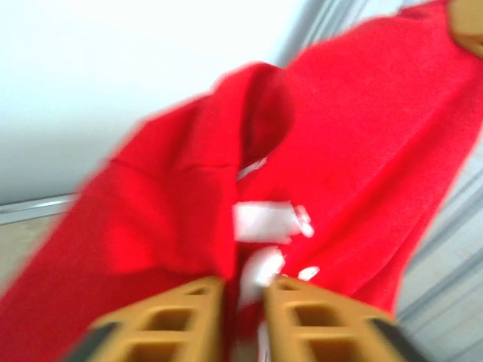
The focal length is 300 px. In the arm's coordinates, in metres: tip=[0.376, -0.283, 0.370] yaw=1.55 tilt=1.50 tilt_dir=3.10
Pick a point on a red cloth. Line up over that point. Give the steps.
Red cloth: at (364, 128)
Spot straight below the gripper: (240, 286)
Offset right in the image ≈ 0.022 m
Offset up in the image ≈ 0.032 m
Image right, in the arm's axes = (cos(yaw), sin(yaw)) = (cos(1.55), sin(1.55)) = (0.021, 1.000)
Image up, in the arm's axes = (-sin(yaw), cos(yaw)) = (-1.000, 0.021)
Move = offset right × image right + offset up × image up = 0.022 × (0.021, 1.000) + 0.032 × (-1.000, 0.021) = (-0.032, 0.023) m
New position = tip + move = (0.376, -0.283) + (-0.032, 0.023) = (0.344, -0.260) m
Distance to move = √((-0.032)² + 0.023²) = 0.039 m
Lined up before the move (within 0.02 m)? 0.039 ≥ 0.02, so no
